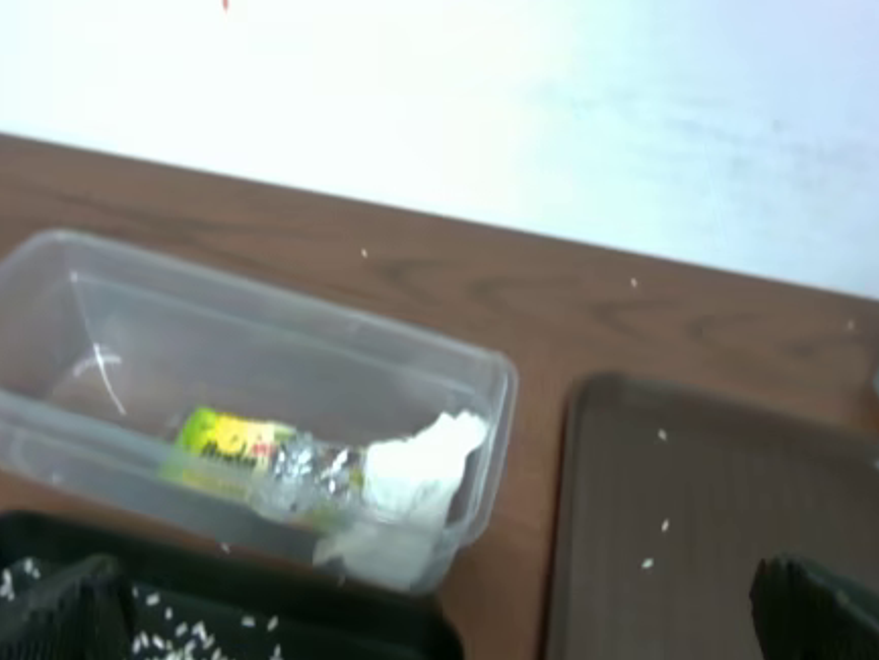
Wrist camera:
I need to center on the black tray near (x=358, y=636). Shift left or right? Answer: Should be left.
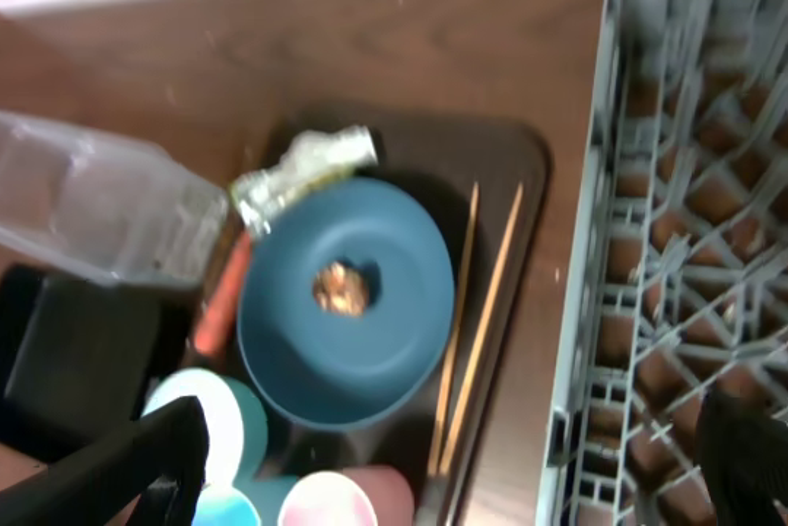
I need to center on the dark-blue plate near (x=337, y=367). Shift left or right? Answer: Should be left.
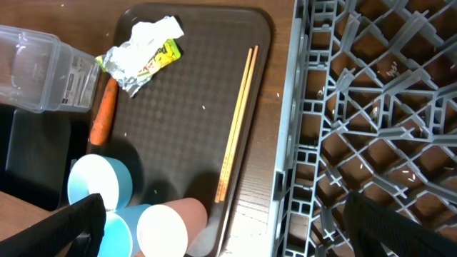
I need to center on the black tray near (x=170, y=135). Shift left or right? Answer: Should be left.
